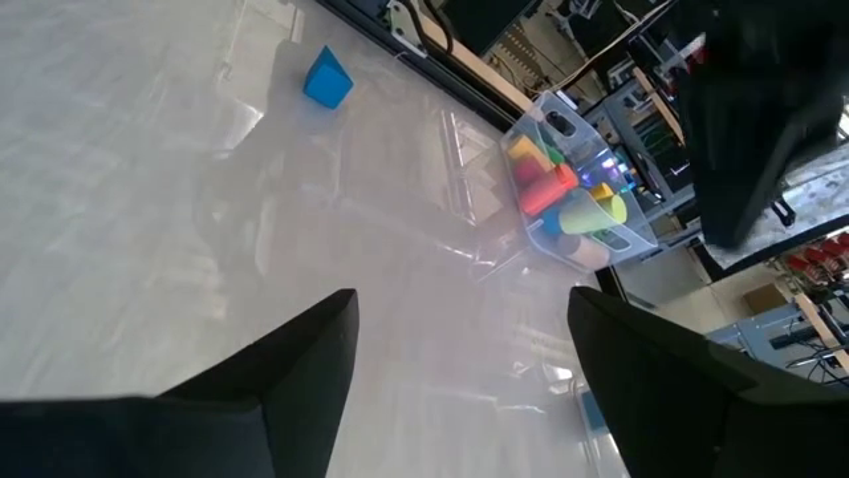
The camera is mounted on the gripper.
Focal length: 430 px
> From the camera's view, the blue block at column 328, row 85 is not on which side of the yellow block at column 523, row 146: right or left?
Right
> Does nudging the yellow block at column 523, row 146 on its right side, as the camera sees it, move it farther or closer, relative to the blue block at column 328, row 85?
Closer
